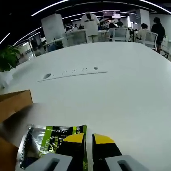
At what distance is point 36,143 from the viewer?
0.13 metres

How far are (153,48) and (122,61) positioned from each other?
93.24 inches

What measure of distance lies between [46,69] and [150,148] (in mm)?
533

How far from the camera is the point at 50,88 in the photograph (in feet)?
0.91

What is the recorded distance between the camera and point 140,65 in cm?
30.3

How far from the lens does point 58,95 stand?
24.1cm

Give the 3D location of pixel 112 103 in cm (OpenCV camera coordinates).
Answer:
(6.1, 4.0, 18.5)

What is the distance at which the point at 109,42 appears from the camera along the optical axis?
2.285 ft

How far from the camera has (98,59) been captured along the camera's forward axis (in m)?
0.40

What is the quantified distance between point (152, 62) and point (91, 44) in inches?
22.42

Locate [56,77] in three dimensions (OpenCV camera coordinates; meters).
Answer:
(-0.117, -0.033, 0.331)

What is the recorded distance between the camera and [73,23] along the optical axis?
5.17 metres

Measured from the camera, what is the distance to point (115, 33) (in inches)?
79.00

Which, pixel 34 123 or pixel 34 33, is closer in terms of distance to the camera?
pixel 34 123

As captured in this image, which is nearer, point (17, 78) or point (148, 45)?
point (17, 78)

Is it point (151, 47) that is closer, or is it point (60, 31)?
point (151, 47)

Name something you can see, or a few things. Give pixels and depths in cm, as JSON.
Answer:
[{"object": "glossy green-and-silver pouch", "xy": [49, 142], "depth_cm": 12.9}, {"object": "white table", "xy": [136, 95], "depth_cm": 18.8}]

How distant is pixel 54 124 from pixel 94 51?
49.1 centimetres
